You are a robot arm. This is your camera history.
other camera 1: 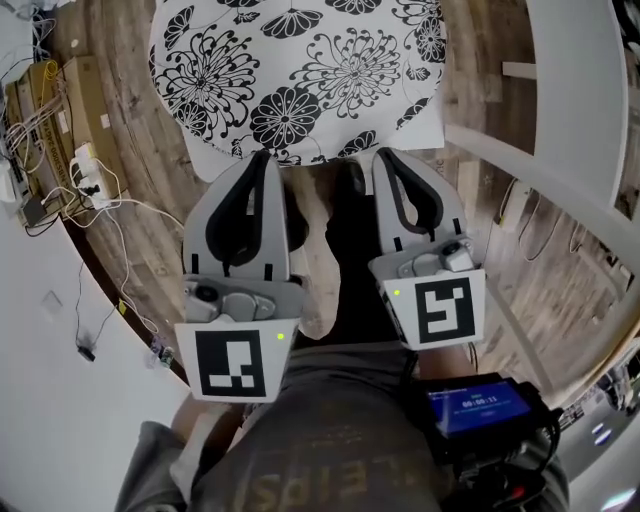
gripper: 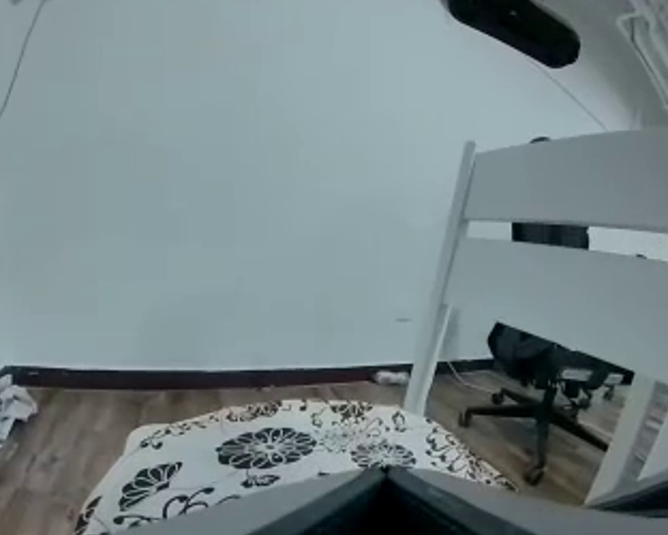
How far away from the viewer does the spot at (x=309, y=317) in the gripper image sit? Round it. 1.4 meters.
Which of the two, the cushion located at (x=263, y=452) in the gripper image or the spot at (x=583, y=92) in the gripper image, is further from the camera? The spot at (x=583, y=92) in the gripper image is further away.
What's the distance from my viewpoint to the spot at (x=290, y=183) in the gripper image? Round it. That's 1.3 meters.
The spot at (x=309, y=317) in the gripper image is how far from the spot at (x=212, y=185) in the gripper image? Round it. Just about 0.6 meters.
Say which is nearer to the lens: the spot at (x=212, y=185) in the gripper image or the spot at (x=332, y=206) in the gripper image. Looks like the spot at (x=212, y=185) in the gripper image.
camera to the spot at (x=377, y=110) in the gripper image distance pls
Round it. Roughly 1.3 meters from the viewpoint.
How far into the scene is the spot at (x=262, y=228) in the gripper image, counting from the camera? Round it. Roughly 1.2 meters from the viewpoint.
